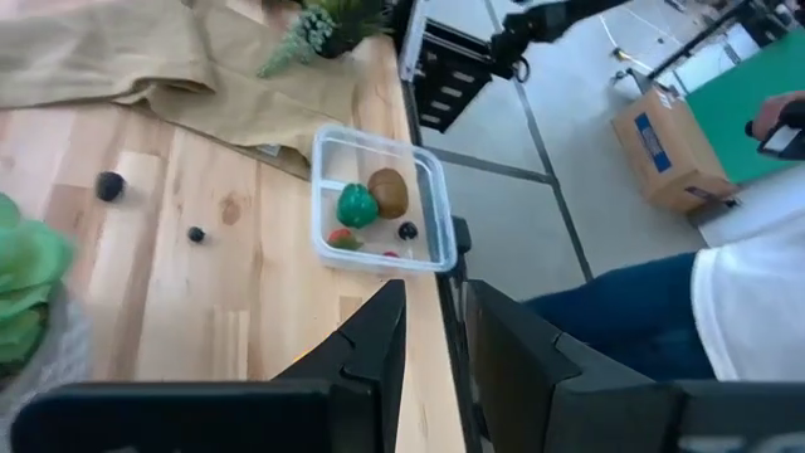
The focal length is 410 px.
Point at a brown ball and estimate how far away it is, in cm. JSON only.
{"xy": [386, 183], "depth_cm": 50.9}
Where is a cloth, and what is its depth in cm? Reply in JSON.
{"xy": [164, 57], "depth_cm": 47.2}
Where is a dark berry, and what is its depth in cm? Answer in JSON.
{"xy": [110, 183], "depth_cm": 37.8}
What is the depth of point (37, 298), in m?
0.207
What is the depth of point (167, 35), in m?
0.491
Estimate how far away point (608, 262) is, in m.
2.253
